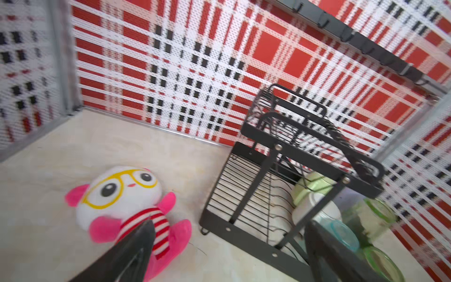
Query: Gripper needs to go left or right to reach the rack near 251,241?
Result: My answer: right.
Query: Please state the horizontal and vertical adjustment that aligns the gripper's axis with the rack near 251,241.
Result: You'd move 4.5 centimeters right and 21.0 centimeters down.
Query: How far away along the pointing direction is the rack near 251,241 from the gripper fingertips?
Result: 12.4 centimeters in the pointing direction.
